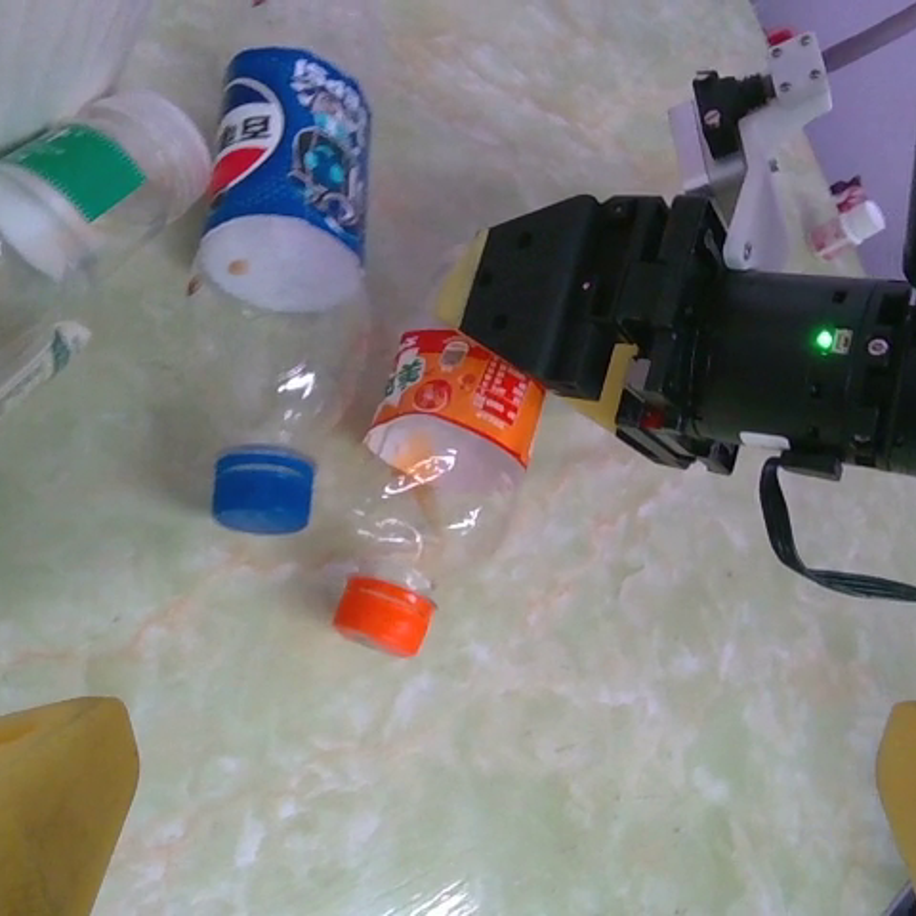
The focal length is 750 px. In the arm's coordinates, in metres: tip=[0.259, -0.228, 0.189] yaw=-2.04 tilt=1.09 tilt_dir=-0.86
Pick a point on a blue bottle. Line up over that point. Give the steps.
Blue bottle: at (289, 182)
Spot straight below the gripper: (159, 757)
Error right in the image ~ -0.009 m (as if seen from straight overhead; perspective puts the point's pixel right of the landing spot)
Error up in the image ~ 0.175 m
Image right, in the arm's axes = (cos(yaw), sin(yaw)) = (cos(-2.04), sin(-2.04)) = (-0.452, -0.892)
Image up, in the arm's axes = (-sin(yaw), cos(yaw)) = (0.892, -0.452)
Move = error right * image right + error up * image up = -0.009 * (-0.452, -0.892) + 0.175 * (0.892, -0.452) = (0.160, -0.071) m
Target = tip + move = (0.259, -0.228) + (0.160, -0.071) = (0.419, -0.299) m
Distance to move = sqrt(0.160**2 + (-0.071)**2) = 0.175 m
Lined up already (within 0.02 m)? 0.175 >= 0.02, so no
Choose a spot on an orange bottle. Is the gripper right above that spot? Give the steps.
Orange bottle: at (441, 430)
Spot straight below the gripper: (159, 757)
Error right in the image ~ 0.055 m
Error up in the image ~ 0.102 m
Image right, in the arm's axes = (cos(yaw), sin(yaw)) = (cos(-2.04), sin(-2.04)) = (-0.452, -0.892)
Image up, in the arm's axes = (-sin(yaw), cos(yaw)) = (0.892, -0.452)
Move = error right * image right + error up * image up = 0.055 * (-0.452, -0.892) + 0.102 * (0.892, -0.452) = (0.066, -0.095) m
Target = tip + move = (0.259, -0.228) + (0.066, -0.095) = (0.325, -0.323) m
Distance to move = sqrt(0.066**2 + (-0.095)**2) = 0.116 m
Lined up (within 0.02 m)? 0.116 >= 0.02, so no
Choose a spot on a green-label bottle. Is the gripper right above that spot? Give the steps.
Green-label bottle: at (79, 172)
Spot straight below the gripper: (159, 757)
Error right in the image ~ -0.066 m
Error up in the image ~ 0.152 m
Image right, in the arm's axes = (cos(yaw), sin(yaw)) = (cos(-2.04), sin(-2.04)) = (-0.452, -0.892)
Image up, in the arm's axes = (-sin(yaw), cos(yaw)) = (0.892, -0.452)
Move = error right * image right + error up * image up = -0.066 * (-0.452, -0.892) + 0.152 * (0.892, -0.452) = (0.165, -0.010) m
Target = tip + move = (0.259, -0.228) + (0.165, -0.010) = (0.424, -0.238) m
Distance to move = sqrt(0.165**2 + (-0.010)**2) = 0.165 m
Lined up (within 0.02 m)? 0.165 >= 0.02, so no
